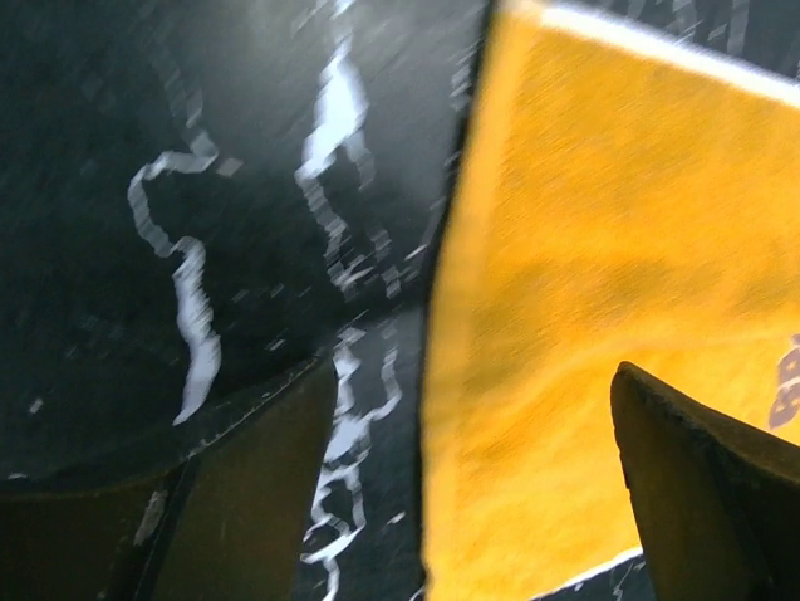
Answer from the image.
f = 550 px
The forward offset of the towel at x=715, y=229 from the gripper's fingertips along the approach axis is 79 mm.
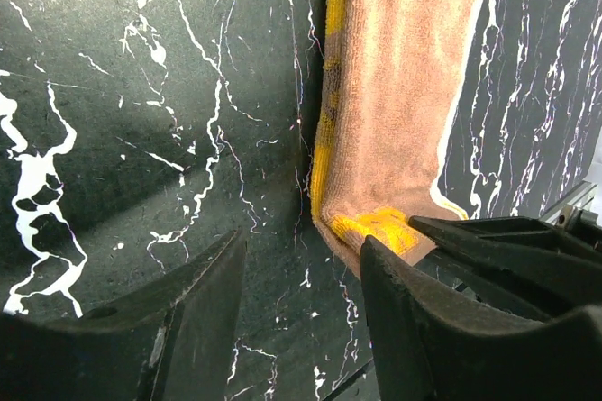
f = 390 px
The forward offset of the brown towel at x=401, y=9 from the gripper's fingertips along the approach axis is 132 mm.
